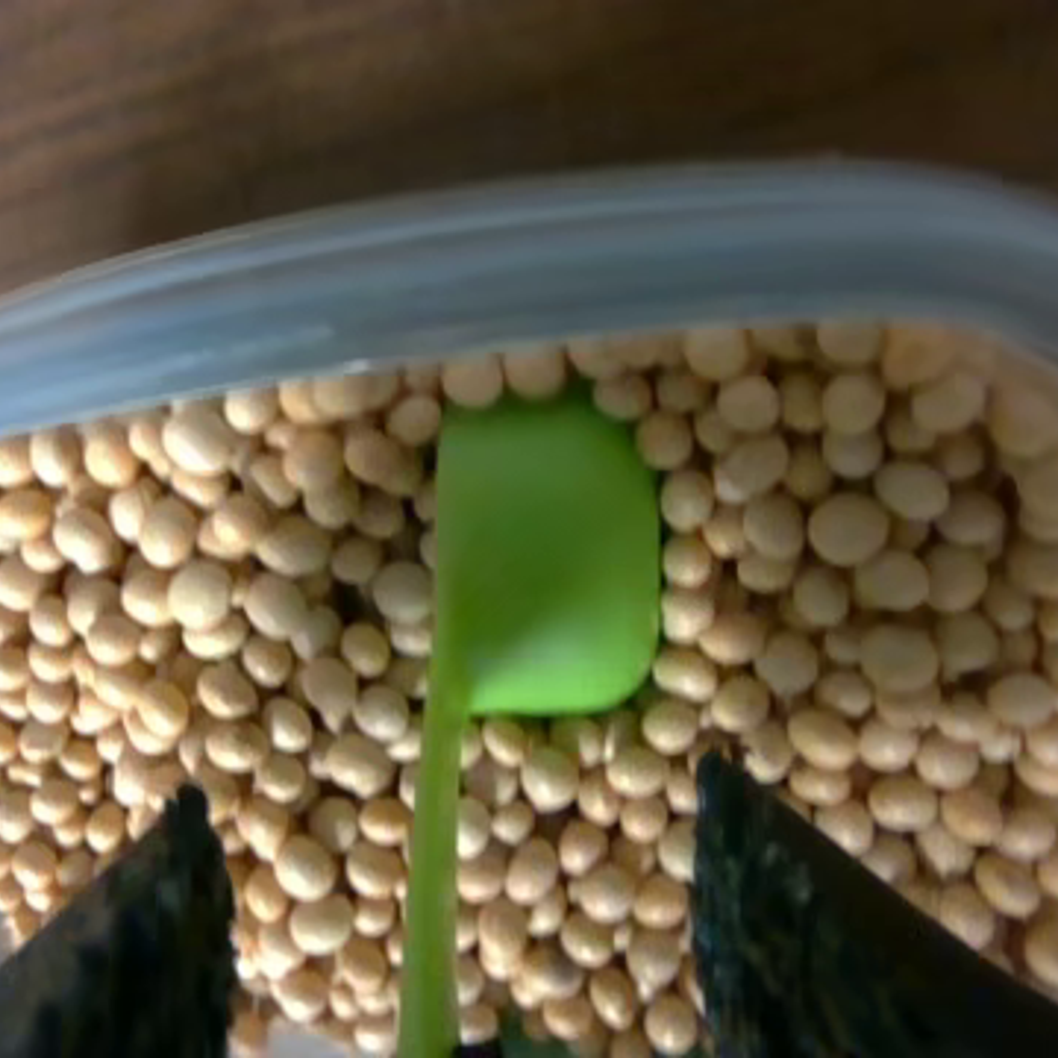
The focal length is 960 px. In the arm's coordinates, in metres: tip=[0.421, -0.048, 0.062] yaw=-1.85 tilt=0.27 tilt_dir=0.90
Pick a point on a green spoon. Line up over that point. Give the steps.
Green spoon: pixel (545, 592)
Going straight down, the gripper lands at: (477, 746)
Error right in the picture ~ 0.008 m
Error up in the picture ~ 0.023 m
Picture right, in the arm's axes = (cos(yaw), sin(yaw)) = (cos(-1.85), sin(-1.85)) = (-0.276, -0.961)
Picture up, in the arm's axes = (-sin(yaw), cos(yaw)) = (0.961, -0.276)
Move = error right * picture right + error up * picture up = 0.008 * (-0.276, -0.961) + 0.023 * (0.961, -0.276) = (0.020, -0.014) m
Goal = tip + move = (0.421, -0.048) + (0.020, -0.014) = (0.441, -0.062) m
Length of the move = sqrt(0.020**2 + (-0.014)**2) = 0.024 m
Lined up already (within 0.02 m)? 0.024 >= 0.02, so no
